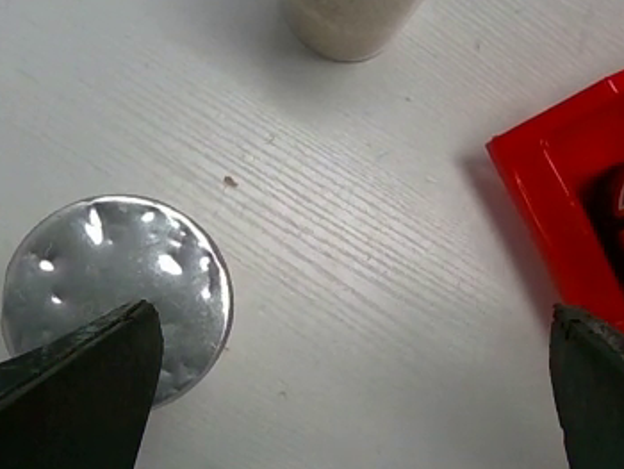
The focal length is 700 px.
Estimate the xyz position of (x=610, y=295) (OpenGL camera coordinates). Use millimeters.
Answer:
(141, -29, -318)

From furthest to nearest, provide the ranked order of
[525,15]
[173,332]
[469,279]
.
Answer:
[525,15]
[469,279]
[173,332]

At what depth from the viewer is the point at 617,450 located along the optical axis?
10.2cm

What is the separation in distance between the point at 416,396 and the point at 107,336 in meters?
0.244

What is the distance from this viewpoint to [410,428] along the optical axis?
342 mm

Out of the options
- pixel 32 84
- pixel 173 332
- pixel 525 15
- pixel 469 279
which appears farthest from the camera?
pixel 525 15

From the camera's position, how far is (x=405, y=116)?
36.0 cm

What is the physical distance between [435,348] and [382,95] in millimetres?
132

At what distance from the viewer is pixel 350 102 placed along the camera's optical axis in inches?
14.01

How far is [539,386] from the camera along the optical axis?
35.6 centimetres

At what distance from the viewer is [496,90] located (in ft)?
1.217

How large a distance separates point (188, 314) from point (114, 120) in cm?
17.7

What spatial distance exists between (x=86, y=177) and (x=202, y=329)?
16.9cm

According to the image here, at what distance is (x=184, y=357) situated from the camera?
189 millimetres

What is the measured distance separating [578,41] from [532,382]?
0.629 ft

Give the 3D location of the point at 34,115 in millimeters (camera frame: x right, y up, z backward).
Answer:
(-125, 54, -329)

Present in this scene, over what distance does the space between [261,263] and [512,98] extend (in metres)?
0.162

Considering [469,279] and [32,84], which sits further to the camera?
[469,279]

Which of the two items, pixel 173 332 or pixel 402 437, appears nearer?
pixel 173 332

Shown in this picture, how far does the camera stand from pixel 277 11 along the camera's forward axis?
0.355 meters

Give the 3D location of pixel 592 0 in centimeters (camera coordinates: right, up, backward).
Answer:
(16.1, 13.4, -38.8)

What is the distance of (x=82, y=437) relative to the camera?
0.115 metres
